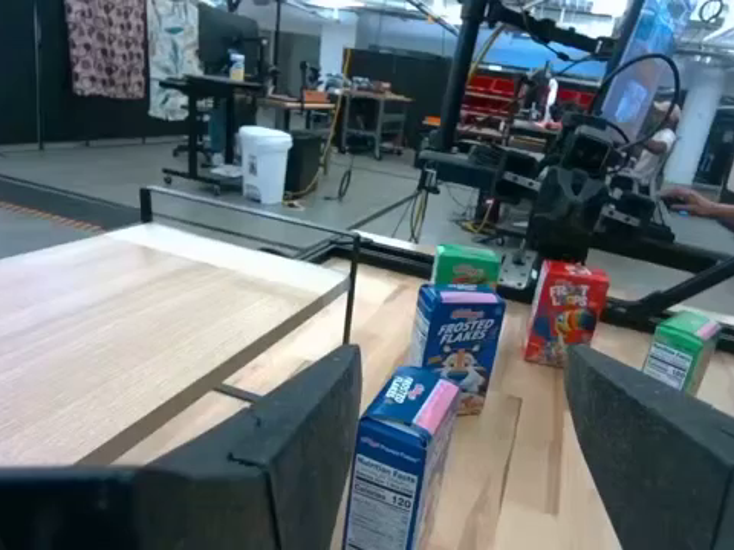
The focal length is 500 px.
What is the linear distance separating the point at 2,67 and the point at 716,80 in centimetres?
637.9

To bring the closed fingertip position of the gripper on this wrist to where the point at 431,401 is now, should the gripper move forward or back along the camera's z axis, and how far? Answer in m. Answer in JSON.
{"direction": "forward", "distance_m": 0.174}

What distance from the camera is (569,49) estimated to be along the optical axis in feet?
4.28

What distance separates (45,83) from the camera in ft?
16.10

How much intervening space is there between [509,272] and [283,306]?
0.57m

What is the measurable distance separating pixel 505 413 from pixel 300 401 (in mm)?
448

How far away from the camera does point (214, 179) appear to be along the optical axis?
4.56m

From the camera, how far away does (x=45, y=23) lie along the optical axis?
4762mm

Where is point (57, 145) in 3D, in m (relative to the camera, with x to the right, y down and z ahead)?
(-2.992, -1.257, 5.144)

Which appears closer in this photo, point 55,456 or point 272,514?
point 272,514

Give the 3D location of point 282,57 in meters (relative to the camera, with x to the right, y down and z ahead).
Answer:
(-0.829, -2.167, 5.046)

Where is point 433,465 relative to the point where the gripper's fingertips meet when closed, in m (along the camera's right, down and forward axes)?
(0.015, 0.086, 0.164)

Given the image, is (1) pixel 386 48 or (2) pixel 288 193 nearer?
(2) pixel 288 193

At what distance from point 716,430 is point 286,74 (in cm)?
549.5

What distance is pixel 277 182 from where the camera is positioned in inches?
173.31

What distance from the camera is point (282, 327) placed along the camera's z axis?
30.8cm

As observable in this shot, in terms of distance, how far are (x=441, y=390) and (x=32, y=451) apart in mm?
194

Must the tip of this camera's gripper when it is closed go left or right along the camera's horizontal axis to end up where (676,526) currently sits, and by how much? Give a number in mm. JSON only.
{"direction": "right", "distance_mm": 21}

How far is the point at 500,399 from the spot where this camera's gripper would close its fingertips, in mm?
431

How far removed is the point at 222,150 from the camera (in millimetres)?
4782

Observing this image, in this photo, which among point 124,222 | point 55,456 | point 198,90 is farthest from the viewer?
point 198,90

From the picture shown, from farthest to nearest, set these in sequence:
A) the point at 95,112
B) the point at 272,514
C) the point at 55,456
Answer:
the point at 95,112 → the point at 55,456 → the point at 272,514

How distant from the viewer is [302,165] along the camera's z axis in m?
4.68

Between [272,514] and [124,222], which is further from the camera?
[124,222]

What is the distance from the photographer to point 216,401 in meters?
0.47

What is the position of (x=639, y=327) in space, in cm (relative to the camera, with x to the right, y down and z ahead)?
(41.6, 8.0, 71.2)

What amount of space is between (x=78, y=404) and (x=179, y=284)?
0.437 feet
